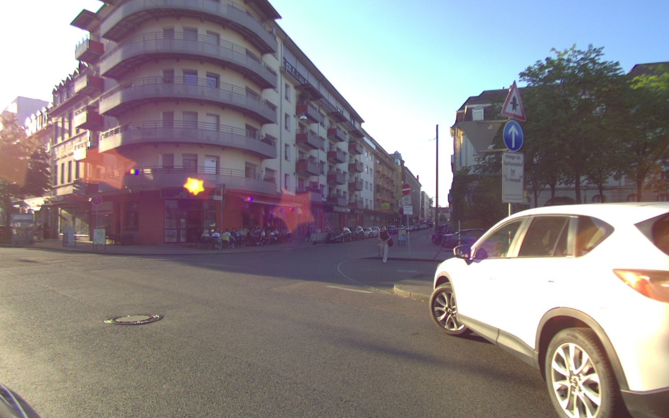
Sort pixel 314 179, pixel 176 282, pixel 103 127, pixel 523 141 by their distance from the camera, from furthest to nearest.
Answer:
pixel 314 179, pixel 103 127, pixel 176 282, pixel 523 141

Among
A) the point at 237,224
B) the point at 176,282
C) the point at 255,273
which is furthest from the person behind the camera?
the point at 237,224

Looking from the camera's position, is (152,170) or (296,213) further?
(296,213)

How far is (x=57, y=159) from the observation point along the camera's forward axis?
41430 millimetres

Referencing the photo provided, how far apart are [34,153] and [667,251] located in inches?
1778

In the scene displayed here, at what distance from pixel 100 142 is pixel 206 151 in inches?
352

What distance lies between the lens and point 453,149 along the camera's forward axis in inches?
2789

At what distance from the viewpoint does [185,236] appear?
88.4 ft

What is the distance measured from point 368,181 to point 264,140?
41.7 m

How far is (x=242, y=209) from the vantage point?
29.9 m

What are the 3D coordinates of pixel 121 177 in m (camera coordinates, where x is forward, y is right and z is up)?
(30.13, -16.26, 2.35)

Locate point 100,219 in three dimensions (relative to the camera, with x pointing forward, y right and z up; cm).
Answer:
(3348, -1985, -91)

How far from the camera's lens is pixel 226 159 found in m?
28.0

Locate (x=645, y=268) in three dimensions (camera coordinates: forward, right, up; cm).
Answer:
(237, 187, -35)

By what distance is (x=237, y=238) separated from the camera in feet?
83.7

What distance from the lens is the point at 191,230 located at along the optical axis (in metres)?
30.4

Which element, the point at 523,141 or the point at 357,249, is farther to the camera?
the point at 357,249

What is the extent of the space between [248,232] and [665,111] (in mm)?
29315

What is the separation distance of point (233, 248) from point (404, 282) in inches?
677

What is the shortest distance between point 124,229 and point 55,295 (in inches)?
922

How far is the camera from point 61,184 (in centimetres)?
4063

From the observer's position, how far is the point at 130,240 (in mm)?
28699
